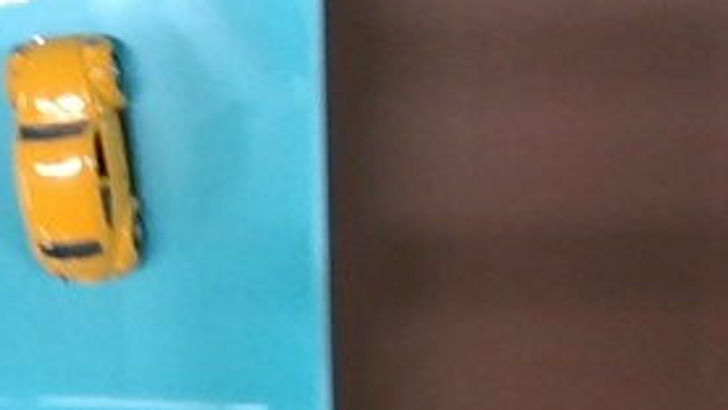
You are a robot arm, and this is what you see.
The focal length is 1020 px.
Q1. How much is the width of the yellow beetle car?
A1. 4.6 cm

Q2. Please tell me how long the yellow beetle car is.
A2. 10.5 cm

